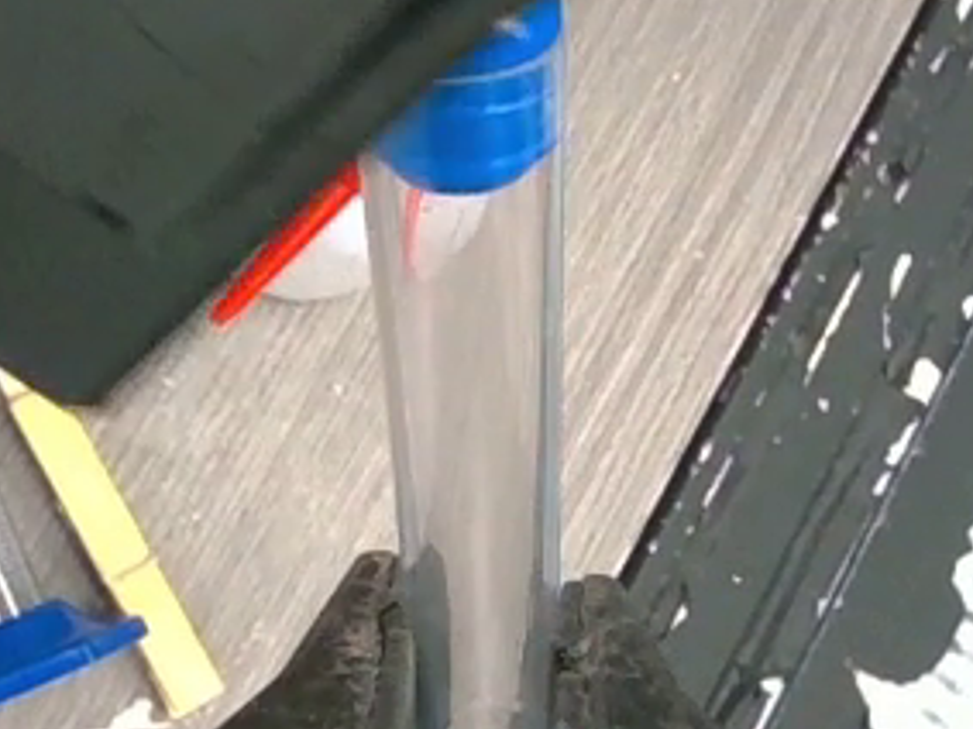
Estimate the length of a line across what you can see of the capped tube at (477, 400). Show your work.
True size ≈ 1.2 cm
Edges: (390, 400), (562, 400)
Size in the image = 562 - 390 = 172 px
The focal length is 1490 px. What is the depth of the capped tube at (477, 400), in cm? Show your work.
Distance from the camera = focal length · true size / size in the image = 1490 · 1.2 / 172 = 10.4 cm
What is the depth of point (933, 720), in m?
0.458
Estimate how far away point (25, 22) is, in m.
0.069
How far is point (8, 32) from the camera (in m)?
0.069
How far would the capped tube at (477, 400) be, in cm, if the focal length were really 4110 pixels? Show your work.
Distance from the camera = focal length · true size / size in the image = 4110 · 1.2 / 172 = 28.7 cm
